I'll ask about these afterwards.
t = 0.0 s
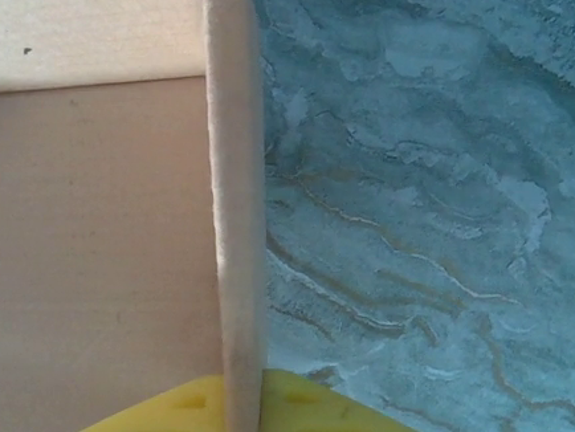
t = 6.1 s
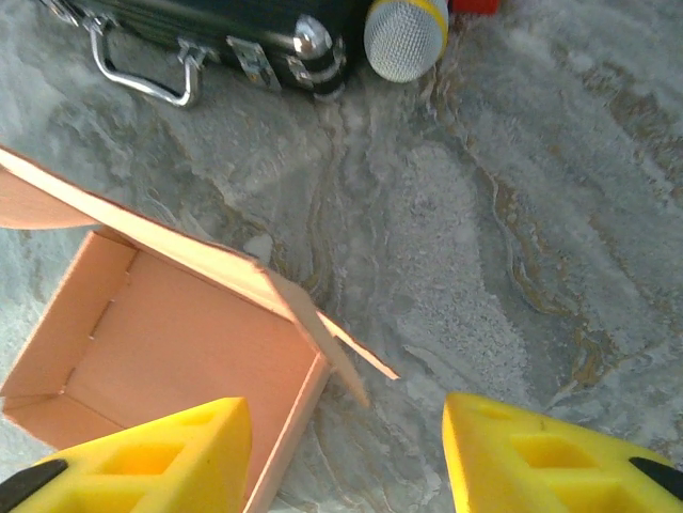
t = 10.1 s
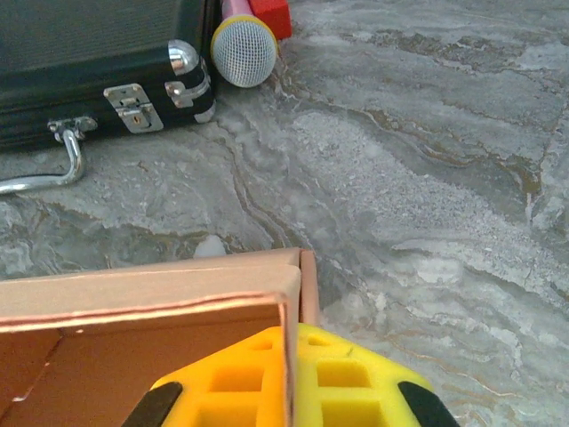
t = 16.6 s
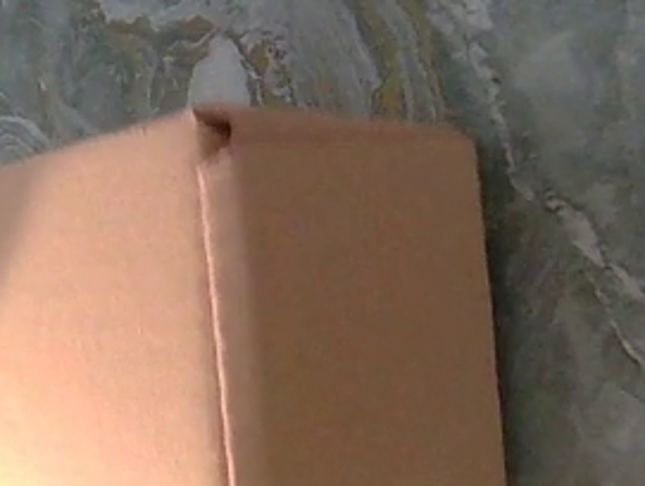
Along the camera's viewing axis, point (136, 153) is 10.6 cm out.
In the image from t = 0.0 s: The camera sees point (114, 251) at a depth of 10.8 cm.
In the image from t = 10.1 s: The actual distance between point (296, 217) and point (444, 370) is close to 11.5 cm.
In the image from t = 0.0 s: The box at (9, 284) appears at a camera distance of 11.0 cm.
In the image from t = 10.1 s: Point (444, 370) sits 16.5 cm from the camera.
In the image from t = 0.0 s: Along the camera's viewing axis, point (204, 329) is 10.7 cm out.
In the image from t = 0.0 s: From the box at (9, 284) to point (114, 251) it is 2.6 cm.
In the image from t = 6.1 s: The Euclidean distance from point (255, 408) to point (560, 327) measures 17.5 cm.
